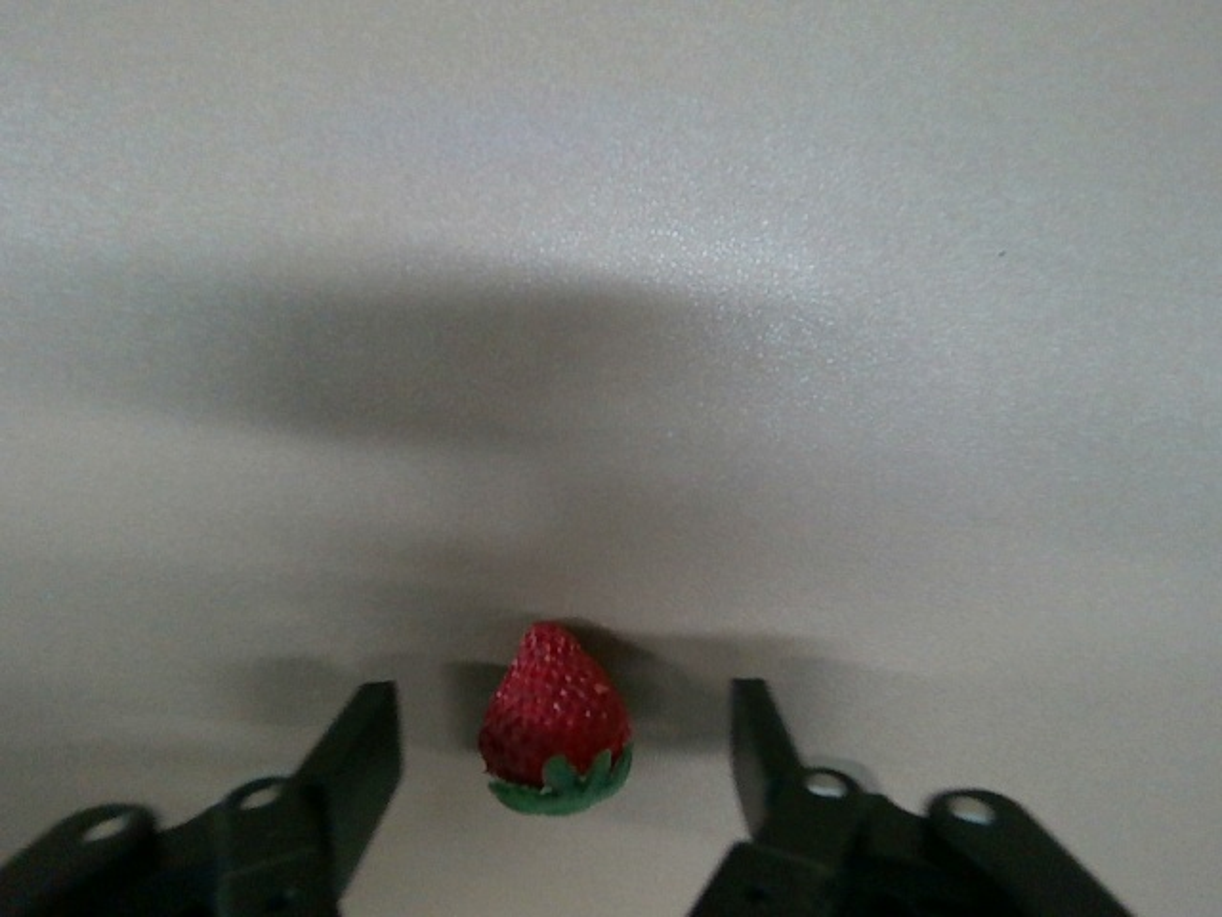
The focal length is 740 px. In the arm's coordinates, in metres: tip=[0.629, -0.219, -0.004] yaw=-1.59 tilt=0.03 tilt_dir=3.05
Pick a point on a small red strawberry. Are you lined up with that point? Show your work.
Small red strawberry: at (558, 730)
Going straight down, the gripper lands at: (567, 730)
Gap right in the picture: about 0.000 m
Gap up in the picture: about 0.010 m
Picture right, in the arm's axes = (cos(yaw), sin(yaw)) = (cos(-1.59), sin(-1.59)) = (-0.019, -1.000)
Picture up, in the arm's axes = (-sin(yaw), cos(yaw)) = (1.000, -0.019)
Move = gap right * picture right + gap up * picture up = 0.000 * (-0.019, -1.000) + 0.010 * (1.000, -0.019) = (0.010, 0.000) m
New position = tip + move = (0.629, -0.219) + (0.010, 0.000) = (0.639, -0.219) m
Distance to move = sqrt(0.010^2 + 0.000^2) = 0.010 m
Lined up (within 0.02 m)? 0.010 < 0.02, so yes
